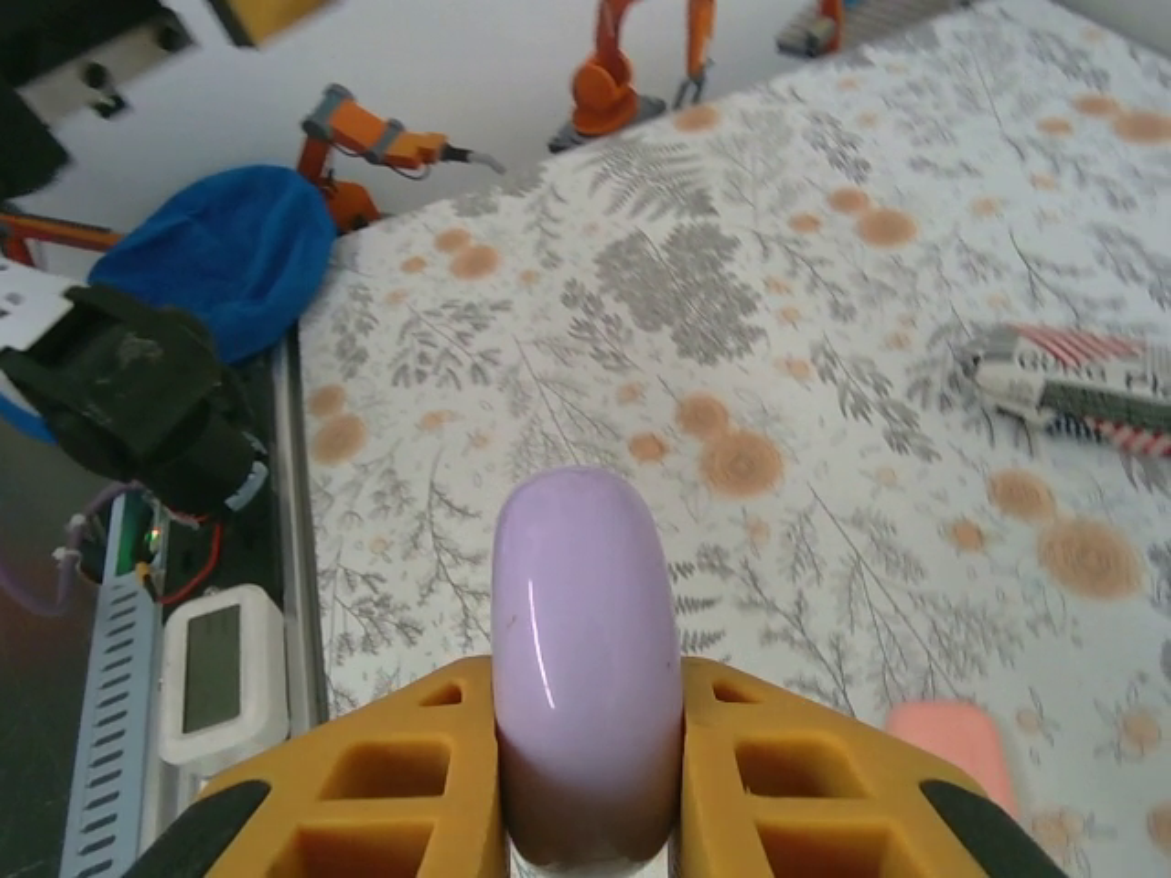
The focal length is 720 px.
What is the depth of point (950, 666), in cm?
32.6
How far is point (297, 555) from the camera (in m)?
0.437
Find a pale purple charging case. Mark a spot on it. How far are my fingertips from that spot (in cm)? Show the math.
Where the fingertips would meet: at (591, 700), depth ≈ 9.4 cm
Pale purple charging case: at (577, 659), depth ≈ 7.1 cm
Forward = object depth - fingertip depth = 7.1 - 9.4 = -2.3 cm
Right of the fingertips ≈ -0.2 cm
Down from the fingertips ≈ -1.2 cm
Total distance = √(forward² + right² + down²) = √((-2.3)² + (-0.2)² + (-1.2)²) = 2.6 cm
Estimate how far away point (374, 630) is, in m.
0.396
